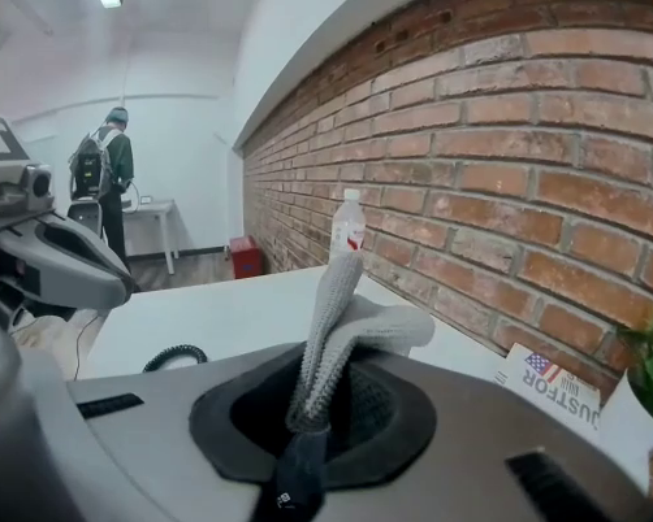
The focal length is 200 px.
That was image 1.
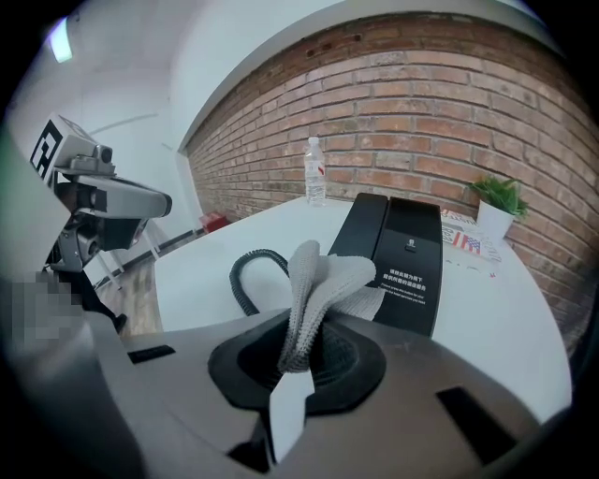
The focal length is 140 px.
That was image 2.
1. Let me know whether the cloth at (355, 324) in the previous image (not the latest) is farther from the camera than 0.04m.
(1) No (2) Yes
(2)
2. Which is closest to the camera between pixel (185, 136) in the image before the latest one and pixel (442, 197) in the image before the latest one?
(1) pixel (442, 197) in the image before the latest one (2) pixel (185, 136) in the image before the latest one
(1)
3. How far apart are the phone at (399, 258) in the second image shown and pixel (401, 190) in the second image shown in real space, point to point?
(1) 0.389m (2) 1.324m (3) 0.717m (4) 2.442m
(1)
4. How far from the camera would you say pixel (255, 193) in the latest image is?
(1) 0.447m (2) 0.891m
(2)
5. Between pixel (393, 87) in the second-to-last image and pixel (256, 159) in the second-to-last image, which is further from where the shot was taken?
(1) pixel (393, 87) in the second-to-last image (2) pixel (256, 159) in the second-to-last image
(2)
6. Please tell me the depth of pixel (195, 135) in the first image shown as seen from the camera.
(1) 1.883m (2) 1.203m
(1)
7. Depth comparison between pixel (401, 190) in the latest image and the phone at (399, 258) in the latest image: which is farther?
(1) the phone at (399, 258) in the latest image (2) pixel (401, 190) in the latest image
(2)
